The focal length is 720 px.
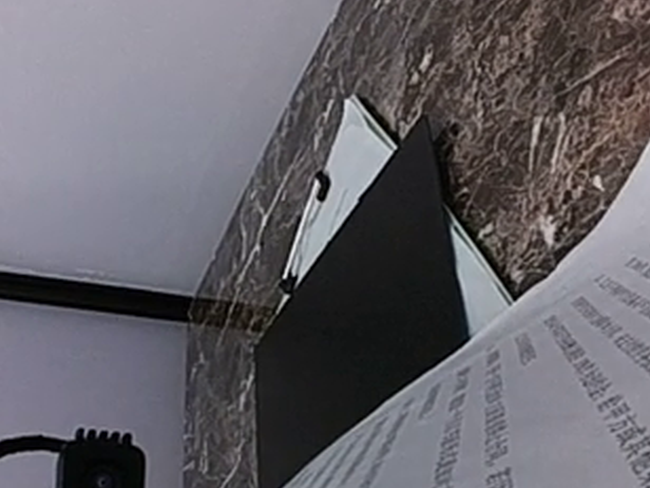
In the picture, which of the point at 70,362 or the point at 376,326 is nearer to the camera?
the point at 376,326

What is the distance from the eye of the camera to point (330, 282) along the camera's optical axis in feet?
1.517

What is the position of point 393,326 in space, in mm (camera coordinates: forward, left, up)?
(371, -35, -42)

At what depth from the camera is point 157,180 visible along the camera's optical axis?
2.621 ft

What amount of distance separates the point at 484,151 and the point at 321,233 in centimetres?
19.7

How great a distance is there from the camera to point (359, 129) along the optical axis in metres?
0.466

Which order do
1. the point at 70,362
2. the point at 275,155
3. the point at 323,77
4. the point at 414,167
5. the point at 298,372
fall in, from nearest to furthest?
the point at 414,167, the point at 298,372, the point at 323,77, the point at 275,155, the point at 70,362

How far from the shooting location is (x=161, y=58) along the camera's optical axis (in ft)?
2.124

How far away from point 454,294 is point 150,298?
766 millimetres

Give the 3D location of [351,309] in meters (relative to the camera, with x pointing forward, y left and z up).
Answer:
(0.423, -0.015, -0.038)

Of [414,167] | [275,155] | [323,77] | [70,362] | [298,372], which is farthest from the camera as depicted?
[70,362]

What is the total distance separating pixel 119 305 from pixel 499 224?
0.792 m

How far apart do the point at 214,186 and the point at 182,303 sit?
27.6 centimetres

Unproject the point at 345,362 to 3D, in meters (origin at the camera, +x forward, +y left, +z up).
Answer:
(0.420, -0.012, -0.069)

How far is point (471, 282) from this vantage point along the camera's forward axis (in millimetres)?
307

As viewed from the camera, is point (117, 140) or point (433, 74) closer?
point (433, 74)

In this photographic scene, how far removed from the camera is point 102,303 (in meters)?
0.992

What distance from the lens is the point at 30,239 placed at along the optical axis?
88.9 cm

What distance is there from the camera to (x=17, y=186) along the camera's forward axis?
79.4 centimetres

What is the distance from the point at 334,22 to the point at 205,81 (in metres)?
0.158

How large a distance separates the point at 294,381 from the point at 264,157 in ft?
0.941

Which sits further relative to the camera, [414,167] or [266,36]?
[266,36]

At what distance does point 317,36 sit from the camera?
633mm
